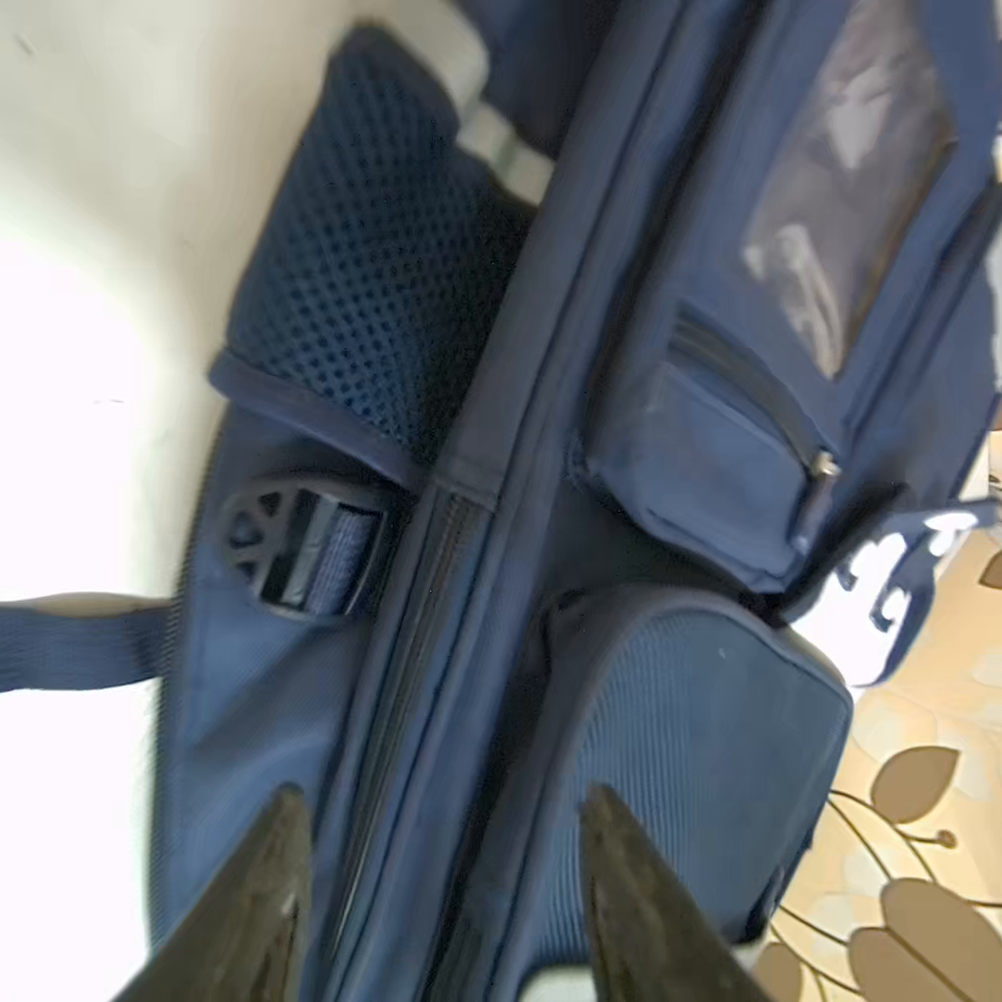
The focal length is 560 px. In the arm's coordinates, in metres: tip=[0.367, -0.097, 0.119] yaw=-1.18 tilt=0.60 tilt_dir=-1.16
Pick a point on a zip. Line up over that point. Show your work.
Zip: pixel (431, 603)
Where the gripper would land: (293, 609)
Error right in the image ≈ 0.024 m
Error up in the image ≈ 0.008 m
Image right, in the arm's axes = (cos(yaw), sin(yaw)) = (cos(-1.18), sin(-1.18)) = (0.381, -0.925)
Image up, in the arm's axes = (-sin(yaw), cos(yaw)) = (0.925, 0.381)
Move = error right * image right + error up * image up = 0.024 * (0.381, -0.925) + 0.008 * (0.925, 0.381) = (0.017, -0.019) m
New position = tip + move = (0.367, -0.097) + (0.017, -0.019) = (0.384, -0.116) m
Distance to move = sqrt(0.017^2 + (-0.019)^2) = 0.025 m
Already lined up (within 0.02 m)? 0.025 >= 0.02, so no
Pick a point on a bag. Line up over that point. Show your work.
Bag: pixel (581, 426)
Where the gripper would land: (293, 609)
Error right in the image ≈ 0.060 m
Error up in the image ≈ 0.045 m
Image right, in the arm's axes = (cos(yaw), sin(yaw)) = (cos(-1.18), sin(-1.18)) = (0.381, -0.925)
Image up, in the arm's axes = (-sin(yaw), cos(yaw)) = (0.925, 0.381)
Move = error right * image right + error up * image up = 0.060 * (0.381, -0.925) + 0.045 * (0.925, 0.381) = (0.064, -0.038) m
New position = tip + move = (0.367, -0.097) + (0.064, -0.038) = (0.431, -0.135) m
Distance to move = sqrt(0.064^2 + (-0.038)^2) = 0.074 m
Already lined up (within 0.02 m)? 0.074 >= 0.02, so no
